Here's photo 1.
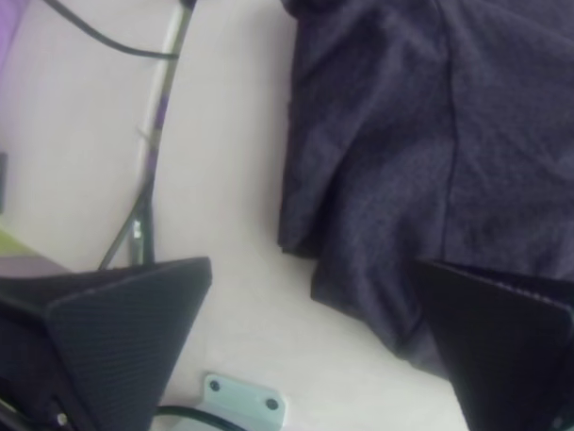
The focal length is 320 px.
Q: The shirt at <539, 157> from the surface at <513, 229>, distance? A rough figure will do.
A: ~45 millimetres
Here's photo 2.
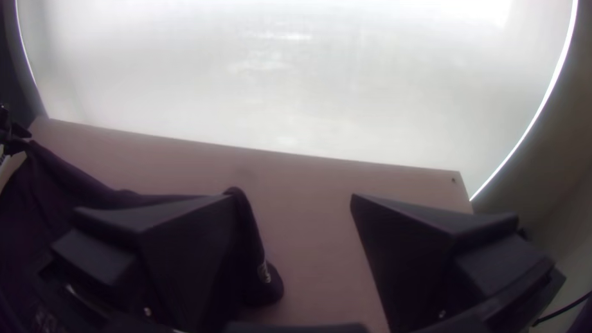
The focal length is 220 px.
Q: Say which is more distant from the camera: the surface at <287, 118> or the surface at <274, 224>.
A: The surface at <287, 118>
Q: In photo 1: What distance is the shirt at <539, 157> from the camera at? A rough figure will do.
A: ~138 millimetres
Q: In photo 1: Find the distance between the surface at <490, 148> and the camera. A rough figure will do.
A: ~146 millimetres
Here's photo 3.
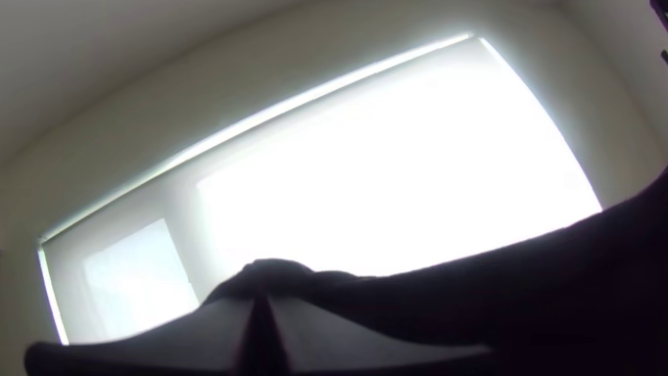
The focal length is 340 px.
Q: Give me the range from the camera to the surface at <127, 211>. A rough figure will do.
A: ~894 millimetres
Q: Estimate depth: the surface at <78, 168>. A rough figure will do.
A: ~915 millimetres
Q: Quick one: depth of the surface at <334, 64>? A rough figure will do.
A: ~1080 millimetres
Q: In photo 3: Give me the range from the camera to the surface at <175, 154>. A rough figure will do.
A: ~952 millimetres
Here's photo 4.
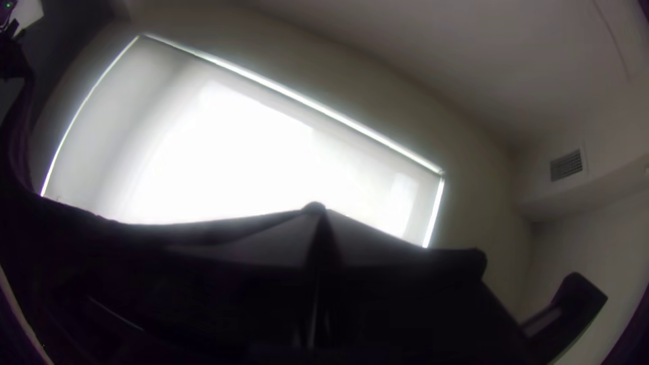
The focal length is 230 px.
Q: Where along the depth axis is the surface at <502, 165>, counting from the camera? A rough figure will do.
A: ~1026 millimetres
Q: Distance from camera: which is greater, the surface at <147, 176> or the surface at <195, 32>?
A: The surface at <195, 32>
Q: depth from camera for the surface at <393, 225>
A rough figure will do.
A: ~866 millimetres
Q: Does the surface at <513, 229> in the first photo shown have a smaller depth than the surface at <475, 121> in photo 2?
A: Yes
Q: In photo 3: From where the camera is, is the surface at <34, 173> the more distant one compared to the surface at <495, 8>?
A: No
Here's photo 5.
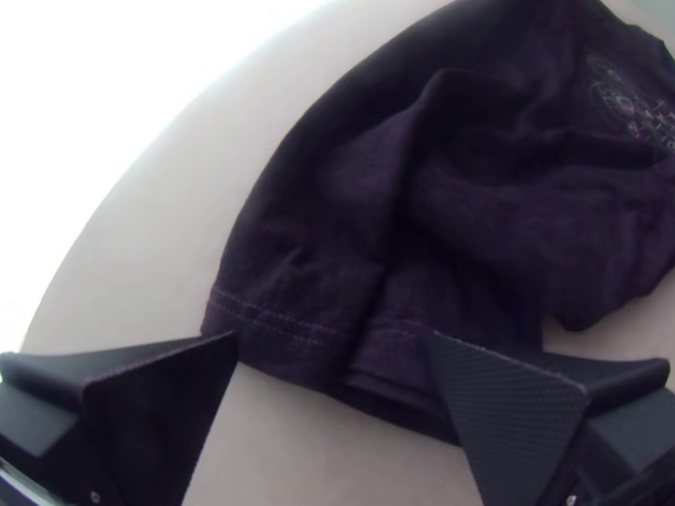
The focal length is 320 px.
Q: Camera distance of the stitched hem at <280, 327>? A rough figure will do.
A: ~131 millimetres
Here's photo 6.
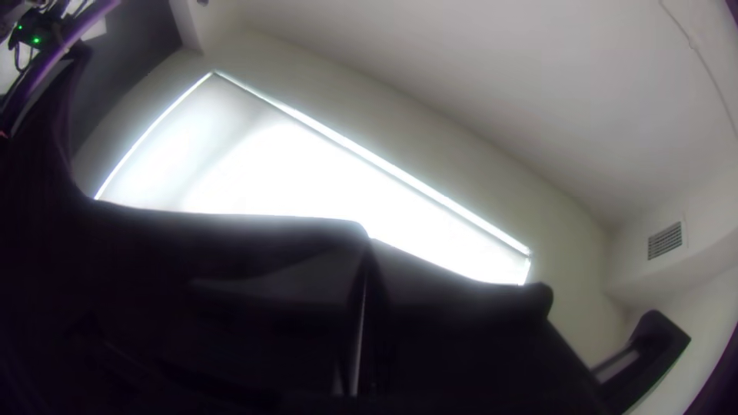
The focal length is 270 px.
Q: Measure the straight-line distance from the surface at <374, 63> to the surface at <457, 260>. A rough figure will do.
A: ~914 millimetres
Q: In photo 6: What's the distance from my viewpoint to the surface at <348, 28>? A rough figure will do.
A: ~1061 millimetres
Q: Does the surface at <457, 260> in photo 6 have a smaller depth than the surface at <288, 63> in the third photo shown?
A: Yes
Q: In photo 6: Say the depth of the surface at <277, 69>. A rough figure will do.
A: ~1228 millimetres
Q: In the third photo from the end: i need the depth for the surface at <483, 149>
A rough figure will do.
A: ~1024 millimetres
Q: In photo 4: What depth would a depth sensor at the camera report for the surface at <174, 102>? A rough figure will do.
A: ~841 millimetres
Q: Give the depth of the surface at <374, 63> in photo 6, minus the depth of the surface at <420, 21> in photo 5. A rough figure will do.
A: 971 millimetres
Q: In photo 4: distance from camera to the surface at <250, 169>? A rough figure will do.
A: ~827 millimetres
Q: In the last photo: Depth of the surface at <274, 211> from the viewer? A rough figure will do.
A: ~916 millimetres
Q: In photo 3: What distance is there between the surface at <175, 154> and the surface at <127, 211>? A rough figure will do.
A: ~238 millimetres
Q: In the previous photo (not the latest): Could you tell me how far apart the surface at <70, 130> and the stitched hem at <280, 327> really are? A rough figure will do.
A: ~328 millimetres
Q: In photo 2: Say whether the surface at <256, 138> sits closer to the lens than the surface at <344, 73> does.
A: No
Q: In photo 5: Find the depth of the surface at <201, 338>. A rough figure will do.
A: ~87 millimetres
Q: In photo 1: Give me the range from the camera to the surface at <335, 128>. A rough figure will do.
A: ~149 millimetres
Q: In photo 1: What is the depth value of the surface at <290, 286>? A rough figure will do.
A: ~179 millimetres
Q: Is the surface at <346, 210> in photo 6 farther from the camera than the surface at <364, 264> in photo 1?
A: Yes
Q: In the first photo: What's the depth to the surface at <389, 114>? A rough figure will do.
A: ~157 millimetres
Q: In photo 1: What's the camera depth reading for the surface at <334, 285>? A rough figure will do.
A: ~151 millimetres
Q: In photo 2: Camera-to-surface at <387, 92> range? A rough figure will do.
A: ~315 millimetres
